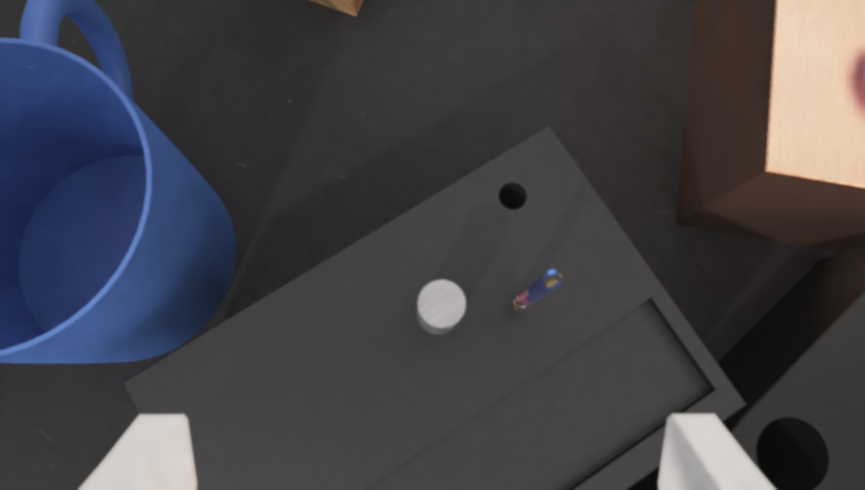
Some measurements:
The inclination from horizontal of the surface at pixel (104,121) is 88°.
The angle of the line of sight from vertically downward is 12°.
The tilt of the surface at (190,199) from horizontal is 89°.
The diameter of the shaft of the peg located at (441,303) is 13 millimetres.
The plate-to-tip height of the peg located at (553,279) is 48 millimetres.
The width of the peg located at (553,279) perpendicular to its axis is 4 millimetres.
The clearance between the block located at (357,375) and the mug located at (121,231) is 14 millimetres.
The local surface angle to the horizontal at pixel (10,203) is 88°.
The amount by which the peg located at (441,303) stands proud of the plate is 25 millimetres.
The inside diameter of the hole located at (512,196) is 9 millimetres.
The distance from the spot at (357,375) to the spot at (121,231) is 129 millimetres.
